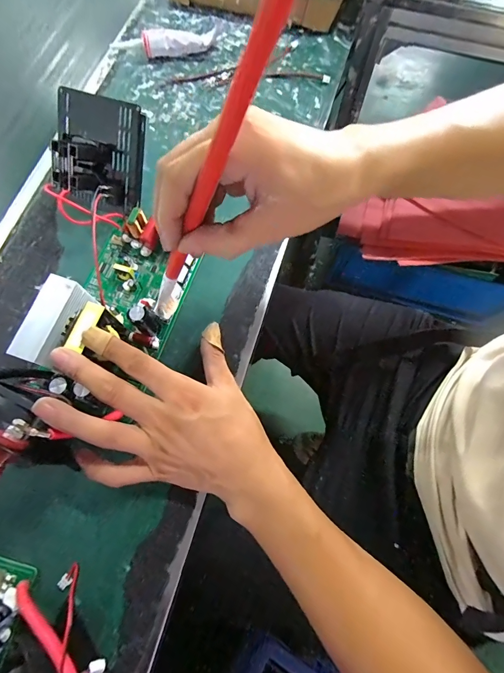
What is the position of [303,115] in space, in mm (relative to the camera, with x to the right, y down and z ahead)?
(61, -262, 398)

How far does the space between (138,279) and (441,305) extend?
3.414ft

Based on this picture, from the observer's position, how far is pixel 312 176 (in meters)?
0.18

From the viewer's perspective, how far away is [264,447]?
0.840 feet

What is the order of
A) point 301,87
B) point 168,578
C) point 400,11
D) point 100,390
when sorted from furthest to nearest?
point 400,11 → point 301,87 → point 168,578 → point 100,390

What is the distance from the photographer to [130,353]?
9.83 inches

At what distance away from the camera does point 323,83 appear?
1.348ft

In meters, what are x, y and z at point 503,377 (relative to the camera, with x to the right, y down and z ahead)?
(0.232, 0.038, 0.309)

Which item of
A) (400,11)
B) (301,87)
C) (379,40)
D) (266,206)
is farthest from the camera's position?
(379,40)

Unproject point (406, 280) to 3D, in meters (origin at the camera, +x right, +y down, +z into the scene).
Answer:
(0.482, -0.173, 1.043)

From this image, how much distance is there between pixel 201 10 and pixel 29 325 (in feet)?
1.58

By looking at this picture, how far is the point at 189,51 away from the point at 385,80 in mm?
1558

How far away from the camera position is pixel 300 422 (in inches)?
38.60

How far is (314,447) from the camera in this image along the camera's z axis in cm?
84.2

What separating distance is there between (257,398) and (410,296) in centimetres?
59.1

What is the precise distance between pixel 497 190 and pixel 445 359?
22.3 cm

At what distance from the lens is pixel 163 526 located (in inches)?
10.81

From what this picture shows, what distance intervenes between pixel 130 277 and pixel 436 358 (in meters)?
0.38

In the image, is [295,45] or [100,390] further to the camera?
[295,45]

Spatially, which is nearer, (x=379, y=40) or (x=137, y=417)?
(x=137, y=417)

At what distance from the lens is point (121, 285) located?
32.3cm

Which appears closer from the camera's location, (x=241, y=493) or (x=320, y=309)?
(x=241, y=493)

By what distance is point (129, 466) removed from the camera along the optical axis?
0.25 metres
